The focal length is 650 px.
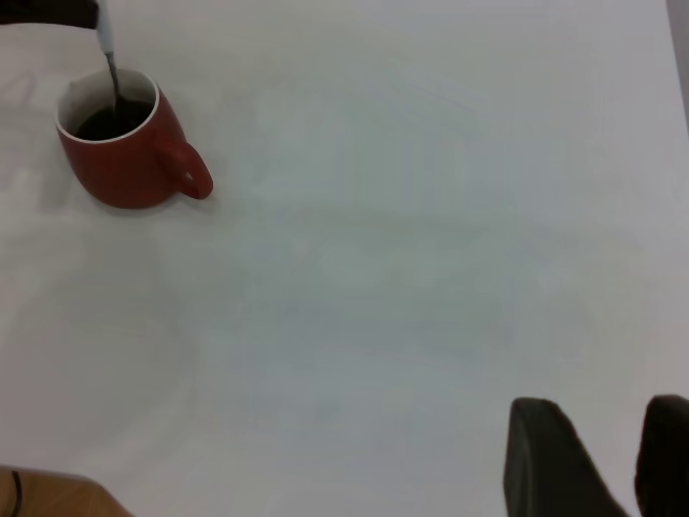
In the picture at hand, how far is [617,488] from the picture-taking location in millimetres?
472

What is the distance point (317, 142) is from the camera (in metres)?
0.618

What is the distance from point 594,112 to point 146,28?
1.507 feet

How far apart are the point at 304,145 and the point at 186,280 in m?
0.171

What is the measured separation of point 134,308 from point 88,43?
1.013ft

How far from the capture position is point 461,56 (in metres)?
0.673

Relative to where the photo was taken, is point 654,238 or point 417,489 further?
point 654,238

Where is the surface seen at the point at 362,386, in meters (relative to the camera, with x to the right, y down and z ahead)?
(0.018, 0.094, 0.505)

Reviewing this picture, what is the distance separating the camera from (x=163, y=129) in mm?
520

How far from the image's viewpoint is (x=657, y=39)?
2.266ft

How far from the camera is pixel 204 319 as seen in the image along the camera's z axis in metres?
0.531

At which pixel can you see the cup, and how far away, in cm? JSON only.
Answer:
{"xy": [123, 163], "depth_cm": 51.8}

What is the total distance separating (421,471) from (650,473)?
368mm

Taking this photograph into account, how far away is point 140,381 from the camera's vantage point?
506 mm

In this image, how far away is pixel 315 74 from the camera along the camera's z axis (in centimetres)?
65.9

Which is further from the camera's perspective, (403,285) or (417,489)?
(403,285)

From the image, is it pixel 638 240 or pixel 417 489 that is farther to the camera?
pixel 638 240

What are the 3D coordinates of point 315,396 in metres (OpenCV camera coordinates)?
(-0.017, 0.102, 0.500)
